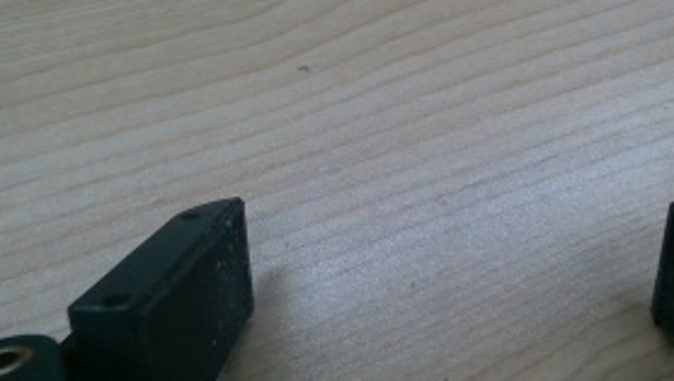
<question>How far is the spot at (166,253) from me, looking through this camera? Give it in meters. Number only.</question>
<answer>0.074</answer>
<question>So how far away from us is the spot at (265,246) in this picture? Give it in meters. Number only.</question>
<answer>0.115</answer>
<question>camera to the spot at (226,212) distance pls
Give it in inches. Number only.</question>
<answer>3.4</answer>
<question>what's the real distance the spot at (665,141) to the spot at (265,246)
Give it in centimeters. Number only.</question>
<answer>9.6</answer>
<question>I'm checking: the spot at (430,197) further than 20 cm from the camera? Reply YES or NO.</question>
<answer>NO</answer>
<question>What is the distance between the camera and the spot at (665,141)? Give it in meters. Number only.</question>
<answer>0.116</answer>
